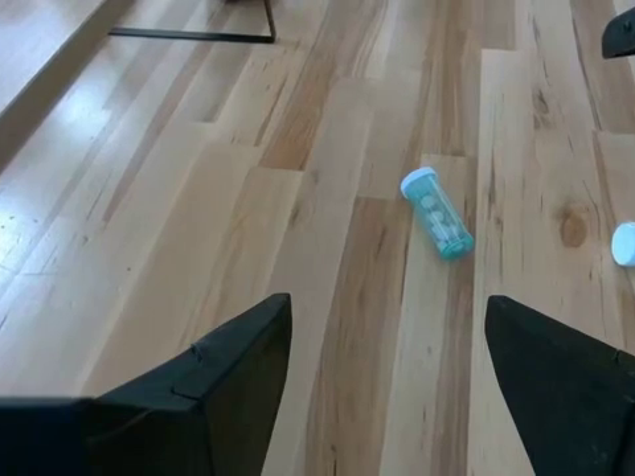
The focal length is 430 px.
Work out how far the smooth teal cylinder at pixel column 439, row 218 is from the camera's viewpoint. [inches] 11.4 inches.
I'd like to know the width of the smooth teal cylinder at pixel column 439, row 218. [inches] 1.0 inches.
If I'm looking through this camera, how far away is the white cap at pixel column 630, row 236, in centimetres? 26.6 centimetres.
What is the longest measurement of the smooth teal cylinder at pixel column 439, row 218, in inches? 2.6 inches.
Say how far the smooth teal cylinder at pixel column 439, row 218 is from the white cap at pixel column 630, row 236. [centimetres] 11.8 centimetres.
